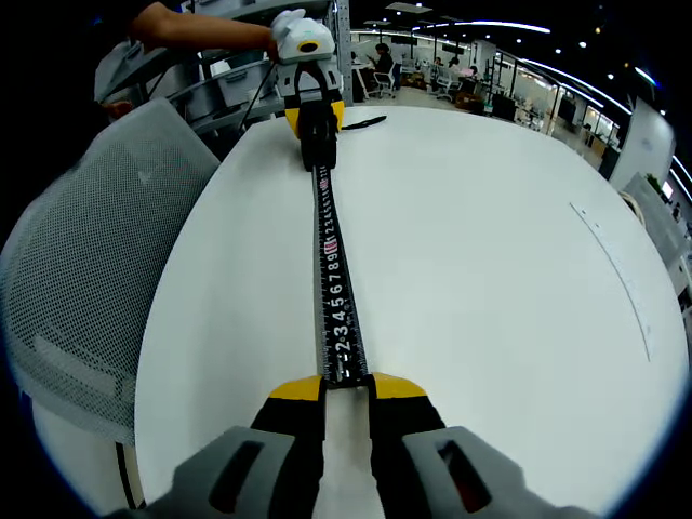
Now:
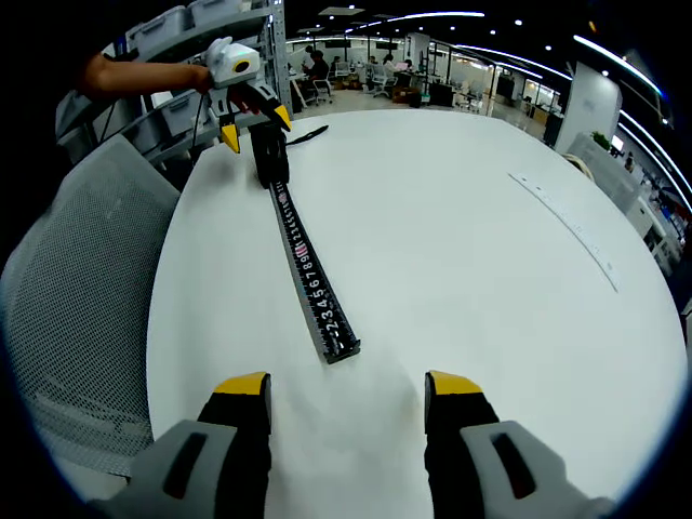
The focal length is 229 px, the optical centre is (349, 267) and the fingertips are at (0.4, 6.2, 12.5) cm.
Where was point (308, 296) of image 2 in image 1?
[324, 303]
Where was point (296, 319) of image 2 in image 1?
[306, 322]
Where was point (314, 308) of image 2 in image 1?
[327, 319]
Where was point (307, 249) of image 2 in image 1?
[337, 246]
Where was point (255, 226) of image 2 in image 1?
[290, 210]
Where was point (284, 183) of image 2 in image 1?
[329, 168]
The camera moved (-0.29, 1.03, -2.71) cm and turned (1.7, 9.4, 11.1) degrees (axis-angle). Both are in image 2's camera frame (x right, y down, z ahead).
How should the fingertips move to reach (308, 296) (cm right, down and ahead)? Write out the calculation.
Same point in image 1: (324, 303)
Lens distortion: small
Without the rotation = (324, 303) rotated by (-1.7, -9.4, -11.1) degrees = (293, 319)
Shift in y = 319 - 296 = 23 px
Pixels from centre = 319 - 267 = 52 px
Depth = (focal length * move down - pixels from centre * move ahead) / shift = (229 * 1.03 - 52 * (-2.71)) / 23 = (235.87 - (-140.92)) / 23 = 376.79 / 23 = 16.4 cm
Right of the camera = (x - centre x) * depth / focal length = (308 - 349) * 16.4 / 229 = -2.9 cm
Down from the camera = (y - centre y) * depth / focal length = (296 - 267) * 16.4 / 229 = 2.1 cm
From the fingertips = (right, down, depth) - fingertips = (-2.9, 2.1, 16.4) - (0.4, 6.2, 12.5) = (-3.3, -4.1, 3.9) cm
Would closing now pinch that exact spot? no
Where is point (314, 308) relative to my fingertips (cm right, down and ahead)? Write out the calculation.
Same point in image 1: (327, 319)
Lens distortion: small
Without the rotation = (327, 319) rotated by (-1.7, -9.4, -11.1) degrees = (300, 335)
Shift in y = 335 - 308 = 27 px
Pixels from centre = 335 - 267 = 68 px
Depth = (focal length * move down - pixels from centre * move ahead) / shift = (229 * 1.03 - 68 * (-2.71)) / 27 = (235.87 - (-184.28)) / 27 = 420.15 / 27 = 15.6 cm
Right of the camera ~ -2.5 cm
Down from the camera ~ 2.9 cm
From the fingertips = (right, down, depth) - fingertips = (-2.5, 2.9, 15.6) - (0.4, 6.2, 12.5) = (-2.9, -3.3, 3.1) cm
Would closing now pinch that exact spot? no
